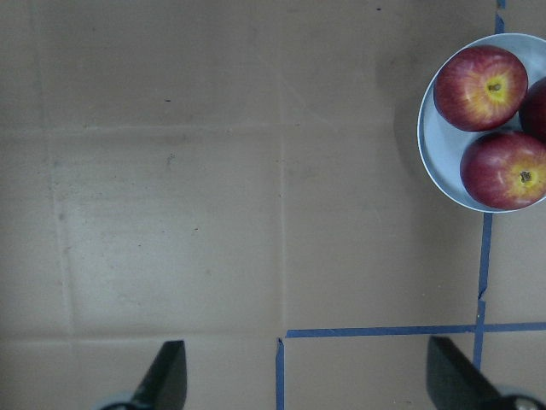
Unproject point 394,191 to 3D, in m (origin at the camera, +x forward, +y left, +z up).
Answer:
(0.438, -0.133, 0.016)

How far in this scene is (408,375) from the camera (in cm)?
47.8

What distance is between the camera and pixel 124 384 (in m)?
0.472

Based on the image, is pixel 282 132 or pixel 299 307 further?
pixel 299 307

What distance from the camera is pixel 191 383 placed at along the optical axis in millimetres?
474

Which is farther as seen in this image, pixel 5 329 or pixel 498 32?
pixel 5 329

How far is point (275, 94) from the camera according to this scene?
0.418m

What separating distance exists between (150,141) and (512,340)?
18.88 inches

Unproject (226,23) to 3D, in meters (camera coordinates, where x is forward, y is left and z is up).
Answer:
(0.405, 0.049, 0.187)

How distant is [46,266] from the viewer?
445 mm

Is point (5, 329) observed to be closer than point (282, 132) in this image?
No

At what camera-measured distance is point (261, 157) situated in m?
0.430

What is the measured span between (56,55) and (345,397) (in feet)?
1.651

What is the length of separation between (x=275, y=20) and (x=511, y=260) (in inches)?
14.77

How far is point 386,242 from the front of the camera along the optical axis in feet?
1.471

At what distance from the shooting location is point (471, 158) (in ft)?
1.300

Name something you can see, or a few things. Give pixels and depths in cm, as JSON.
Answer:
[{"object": "plate", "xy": [439, 144], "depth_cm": 42.1}]

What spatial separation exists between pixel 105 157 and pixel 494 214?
43.4 centimetres
